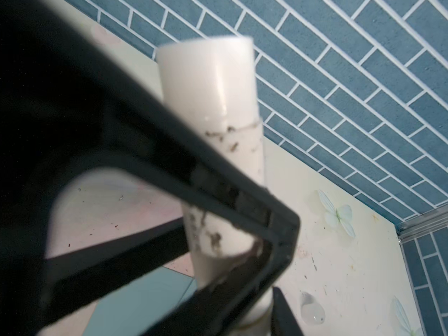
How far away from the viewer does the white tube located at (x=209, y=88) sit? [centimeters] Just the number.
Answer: 5.2
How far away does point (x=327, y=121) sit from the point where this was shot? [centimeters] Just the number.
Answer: 50.8
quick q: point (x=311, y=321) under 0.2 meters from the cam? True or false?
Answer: False
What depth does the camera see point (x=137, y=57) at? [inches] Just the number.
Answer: 18.7
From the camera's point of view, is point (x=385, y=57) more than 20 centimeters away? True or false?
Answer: True
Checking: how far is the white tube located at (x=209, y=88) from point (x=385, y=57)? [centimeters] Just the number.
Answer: 47.6
